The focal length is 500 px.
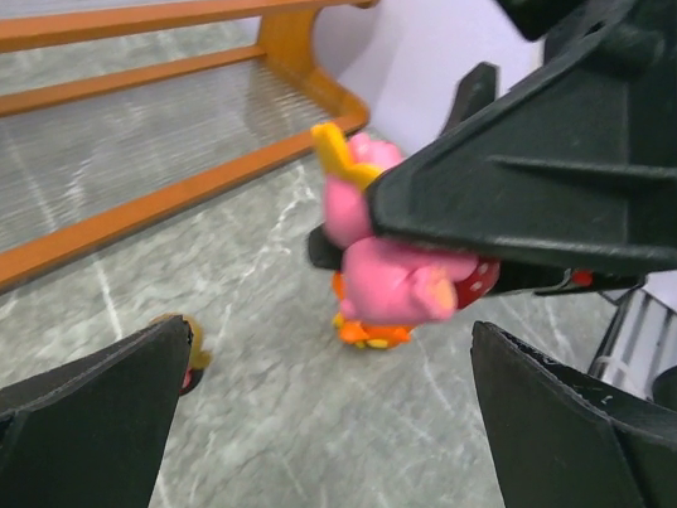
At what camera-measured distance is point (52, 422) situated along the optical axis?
0.267 ft

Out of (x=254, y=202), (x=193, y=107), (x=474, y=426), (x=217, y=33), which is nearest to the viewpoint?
(x=474, y=426)

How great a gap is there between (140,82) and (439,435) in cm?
47.6

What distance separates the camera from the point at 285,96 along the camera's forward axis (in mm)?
637

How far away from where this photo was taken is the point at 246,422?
332 mm

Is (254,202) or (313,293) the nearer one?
(313,293)

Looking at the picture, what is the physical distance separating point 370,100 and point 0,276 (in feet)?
1.666

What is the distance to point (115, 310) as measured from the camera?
361 millimetres

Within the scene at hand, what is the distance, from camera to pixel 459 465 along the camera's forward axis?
1.173 feet

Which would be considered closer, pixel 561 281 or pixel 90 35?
pixel 561 281

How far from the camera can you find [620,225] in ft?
0.438

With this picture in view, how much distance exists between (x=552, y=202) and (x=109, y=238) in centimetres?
35.1

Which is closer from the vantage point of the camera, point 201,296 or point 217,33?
point 201,296

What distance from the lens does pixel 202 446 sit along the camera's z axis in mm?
313

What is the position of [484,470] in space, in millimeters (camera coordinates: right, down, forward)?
(110, 163, 361)

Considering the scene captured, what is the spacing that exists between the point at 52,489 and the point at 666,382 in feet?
1.172

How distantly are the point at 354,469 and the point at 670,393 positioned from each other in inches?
8.36

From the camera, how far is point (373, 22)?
0.641 meters

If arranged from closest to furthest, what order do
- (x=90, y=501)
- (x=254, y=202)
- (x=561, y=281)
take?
(x=90, y=501)
(x=561, y=281)
(x=254, y=202)

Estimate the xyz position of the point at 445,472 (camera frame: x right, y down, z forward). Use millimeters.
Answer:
(78, 159, 351)

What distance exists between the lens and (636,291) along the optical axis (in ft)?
1.917

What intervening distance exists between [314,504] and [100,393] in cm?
25.2

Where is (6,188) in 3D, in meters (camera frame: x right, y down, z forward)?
(-0.270, -0.053, 0.405)
